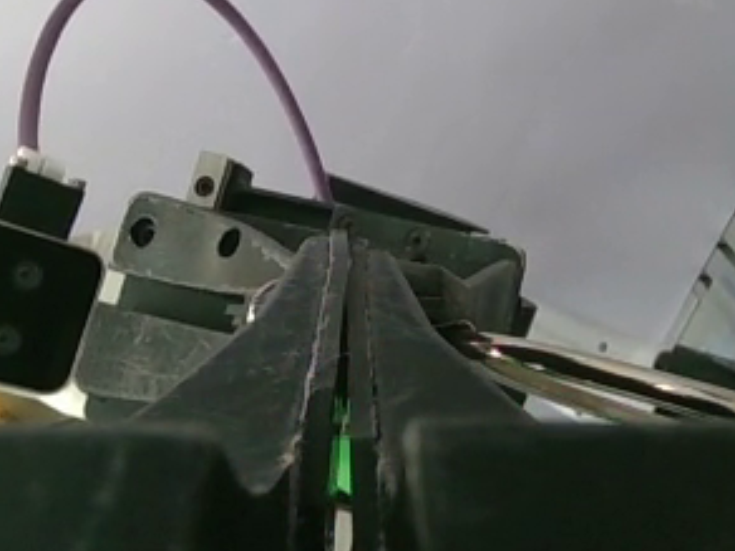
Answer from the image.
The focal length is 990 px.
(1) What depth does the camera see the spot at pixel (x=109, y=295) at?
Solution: Depth: 25.5cm.
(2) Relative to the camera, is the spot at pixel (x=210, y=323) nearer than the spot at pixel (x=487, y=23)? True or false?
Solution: True
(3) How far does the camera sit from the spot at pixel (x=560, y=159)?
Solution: The camera is 73.5cm from the spot at pixel (x=560, y=159).
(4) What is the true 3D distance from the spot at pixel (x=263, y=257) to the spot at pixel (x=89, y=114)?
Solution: approx 54.4cm
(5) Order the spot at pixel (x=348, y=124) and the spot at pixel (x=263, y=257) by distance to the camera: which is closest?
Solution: The nearer one is the spot at pixel (x=263, y=257).
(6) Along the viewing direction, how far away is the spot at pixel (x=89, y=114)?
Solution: Roughly 72.7cm from the viewpoint.
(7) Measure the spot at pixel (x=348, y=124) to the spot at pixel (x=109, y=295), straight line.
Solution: Somewhere around 48.8cm.
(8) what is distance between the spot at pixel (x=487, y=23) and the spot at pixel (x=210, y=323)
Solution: My estimate is 50.4cm.
